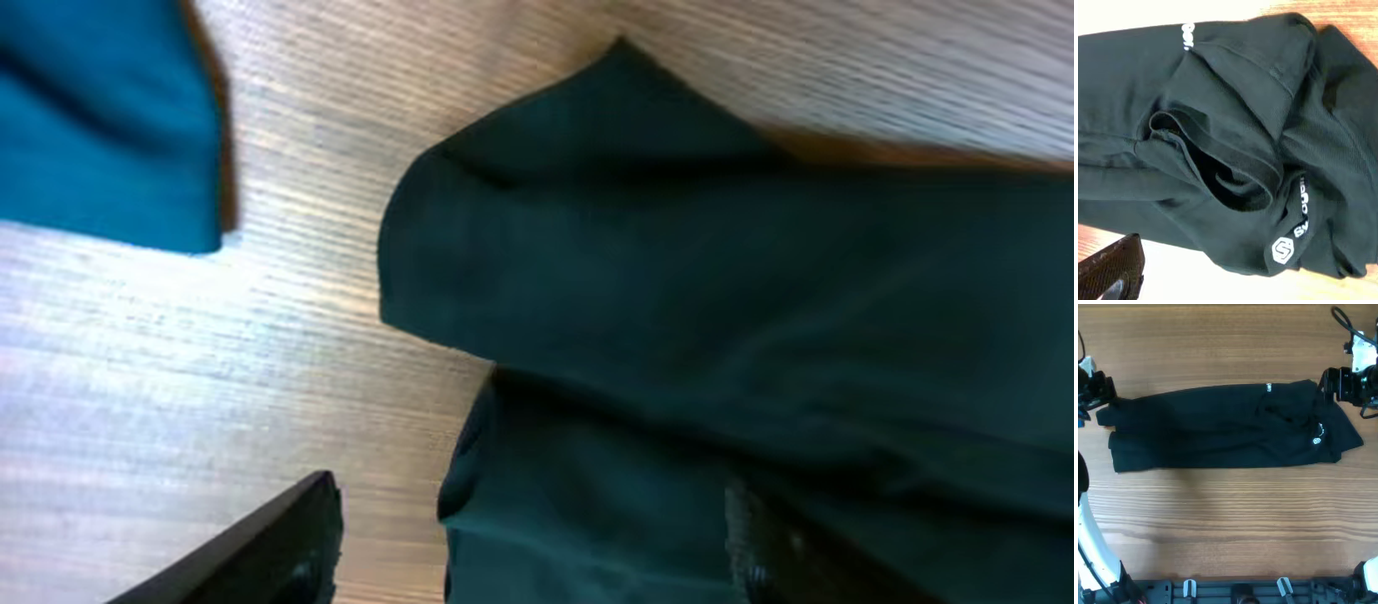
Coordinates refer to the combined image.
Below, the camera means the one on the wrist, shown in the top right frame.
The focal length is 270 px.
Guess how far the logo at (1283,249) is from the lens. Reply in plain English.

18.6cm or so.

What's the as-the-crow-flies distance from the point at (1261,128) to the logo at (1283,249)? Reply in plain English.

Roughly 8.6cm in a straight line.

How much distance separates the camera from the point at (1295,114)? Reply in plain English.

It's about 17.6cm away.

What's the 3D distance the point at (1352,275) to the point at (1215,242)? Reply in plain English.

Around 12.2cm, point to point.

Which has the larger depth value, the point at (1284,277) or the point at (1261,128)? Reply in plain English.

The point at (1284,277), I'd say.

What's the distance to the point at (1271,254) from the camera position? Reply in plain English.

19.0cm.

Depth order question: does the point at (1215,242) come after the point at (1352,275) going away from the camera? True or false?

True

